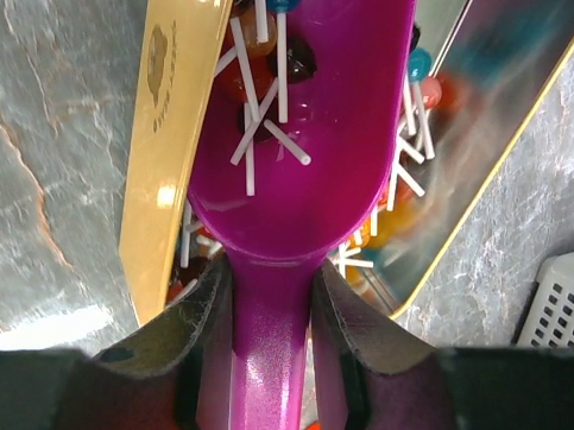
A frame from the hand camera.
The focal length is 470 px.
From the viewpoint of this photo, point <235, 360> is 12 centimetres away.
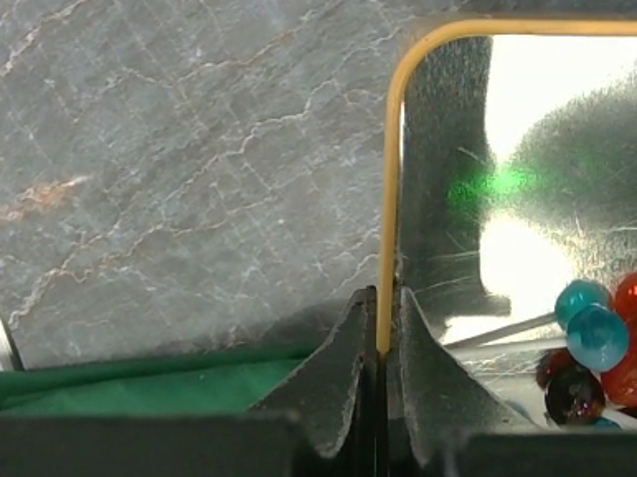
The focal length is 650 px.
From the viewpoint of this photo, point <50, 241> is 28 centimetres away.
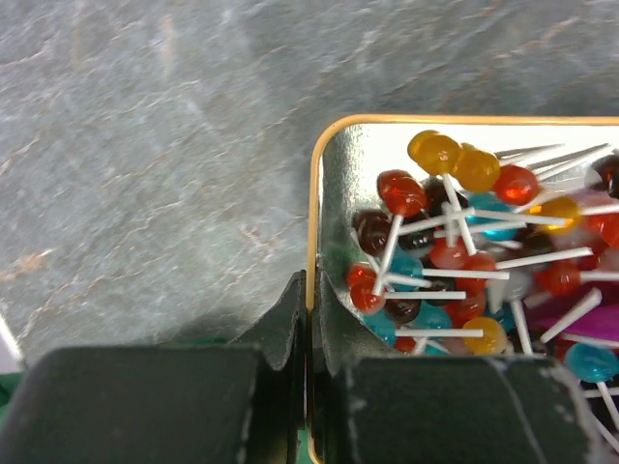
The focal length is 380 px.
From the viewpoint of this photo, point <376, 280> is 16 centimetres away.
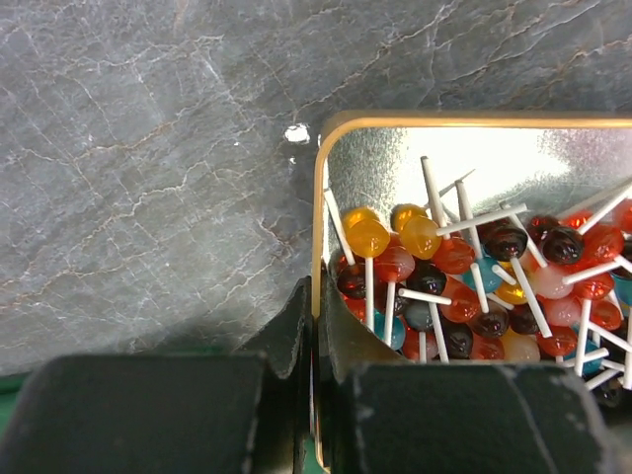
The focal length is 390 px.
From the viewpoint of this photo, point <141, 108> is 15 centimetres away.
